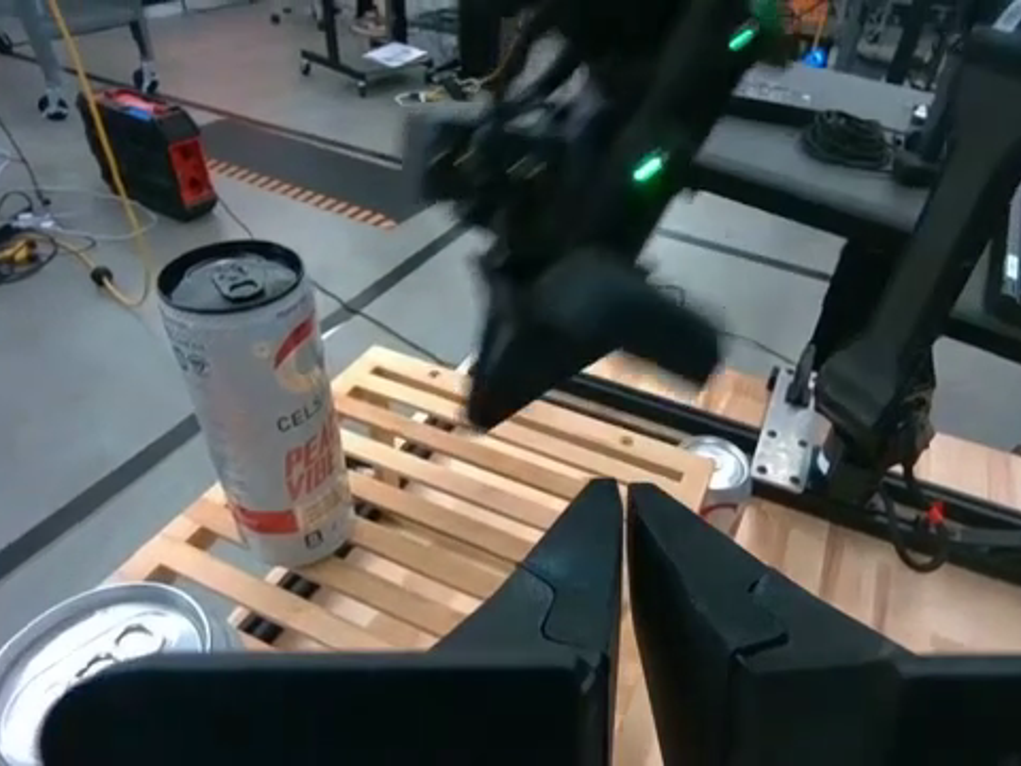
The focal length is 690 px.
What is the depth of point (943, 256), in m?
0.475
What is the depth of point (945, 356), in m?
2.360
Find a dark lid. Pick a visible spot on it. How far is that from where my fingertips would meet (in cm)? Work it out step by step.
Where the fingertips would meet: at (625, 510), depth ≈ 11.0 cm
Dark lid: at (237, 275), depth ≈ 26.9 cm
Forward = object depth - fingertip depth = 26.9 - 11.0 = 15.9 cm
Right of the fingertips ≈ -13.7 cm
Down from the fingertips ≈ -6.4 cm
Distance = sqrt(forward^2 + right^2 + down^2) = sqrt(15.9^2 + (-13.7)^2 + (-6.4)^2) = 21.9 cm
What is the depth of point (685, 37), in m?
0.250
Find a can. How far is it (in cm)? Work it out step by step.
Position in the image: (241, 320)
Opposite edges: (201, 423), (328, 380)
Size in the image = sqrt((328 - 201)^2 + (423 - 380)^2) = 134 px
Actual size ≈ 5.4 cm
Distance = focal length * actual size / size in the image = 690 * 5.4 / 134 = 27.8 cm
